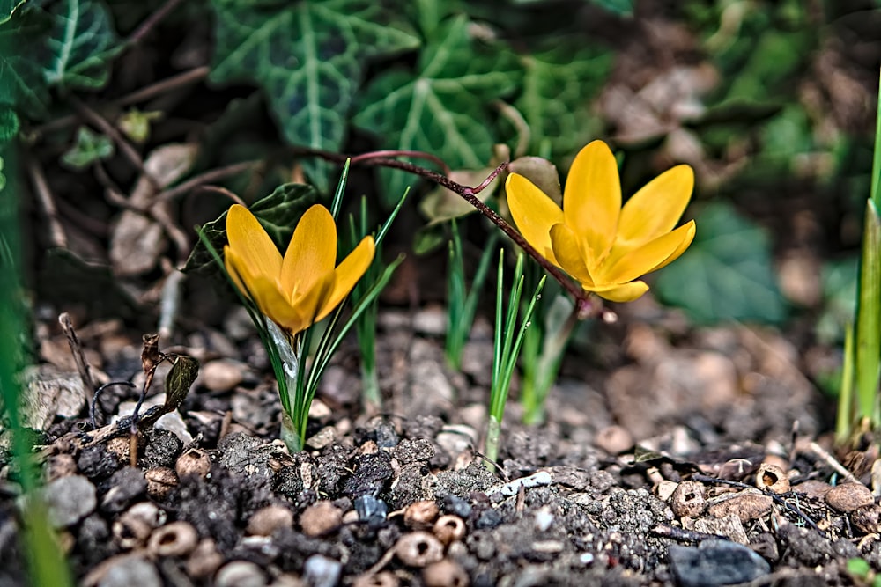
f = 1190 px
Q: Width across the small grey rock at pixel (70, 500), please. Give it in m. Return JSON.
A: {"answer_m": 0.013}
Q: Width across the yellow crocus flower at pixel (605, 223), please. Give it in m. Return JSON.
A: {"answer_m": 0.051}
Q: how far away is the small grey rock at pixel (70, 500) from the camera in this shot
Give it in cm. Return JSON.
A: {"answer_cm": 28.5}
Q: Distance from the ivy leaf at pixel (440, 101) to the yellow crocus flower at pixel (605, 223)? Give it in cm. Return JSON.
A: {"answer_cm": 8.3}
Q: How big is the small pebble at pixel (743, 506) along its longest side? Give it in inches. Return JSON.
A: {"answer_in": 0.7}
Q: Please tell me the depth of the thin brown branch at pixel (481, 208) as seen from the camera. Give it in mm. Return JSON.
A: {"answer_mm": 317}
